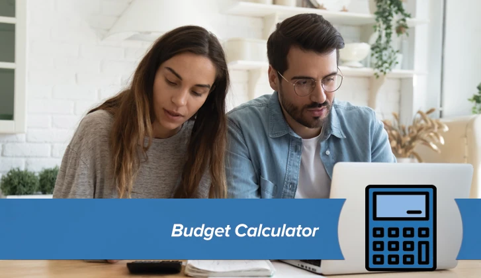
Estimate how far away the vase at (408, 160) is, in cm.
327.9
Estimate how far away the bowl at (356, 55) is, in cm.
343.6
